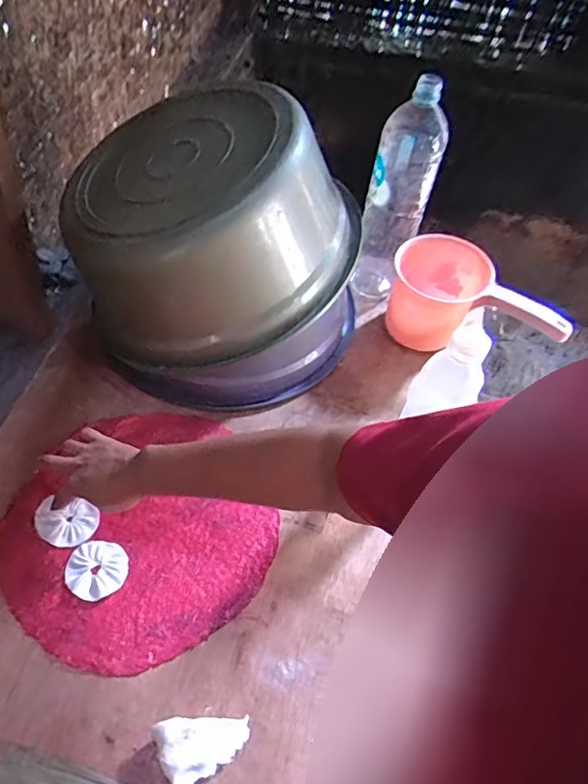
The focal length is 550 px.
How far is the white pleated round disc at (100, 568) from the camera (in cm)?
67.2
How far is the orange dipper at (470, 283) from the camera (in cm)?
84.6
